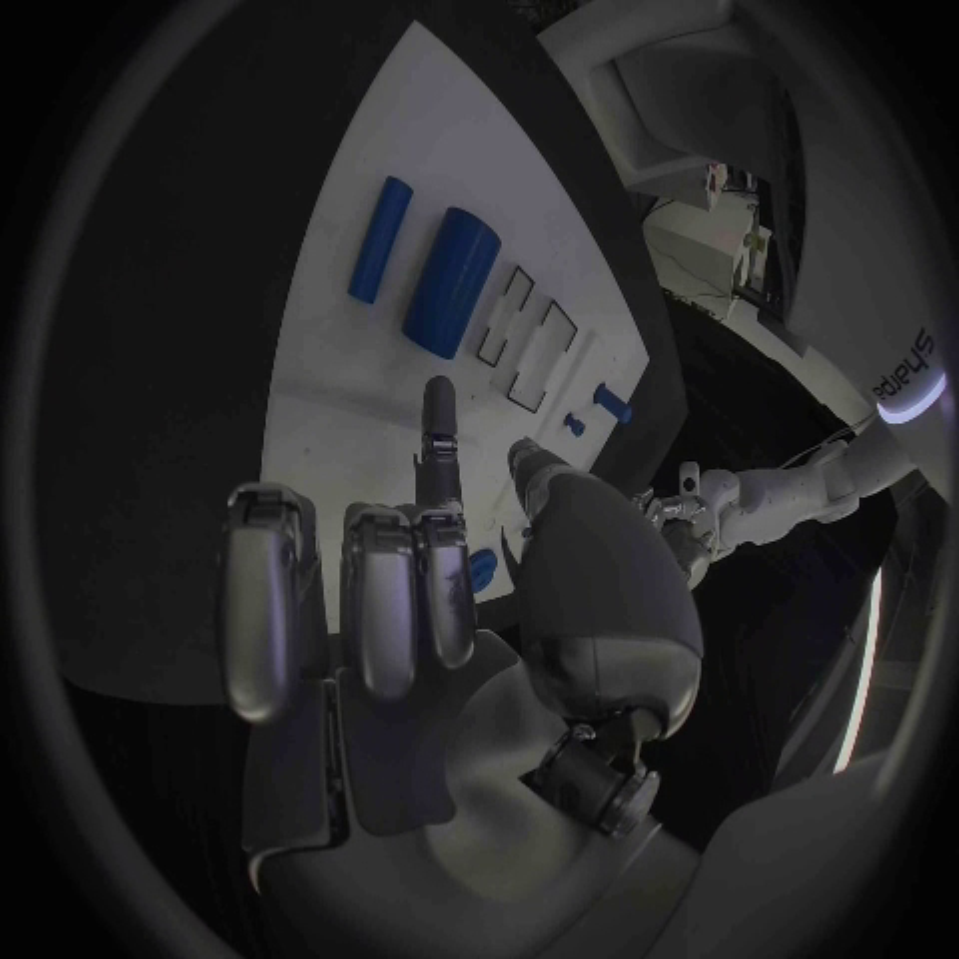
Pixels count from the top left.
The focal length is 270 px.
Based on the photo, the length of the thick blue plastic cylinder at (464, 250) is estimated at 6.0 centimetres.
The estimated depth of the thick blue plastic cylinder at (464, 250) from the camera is 11.2 centimetres.
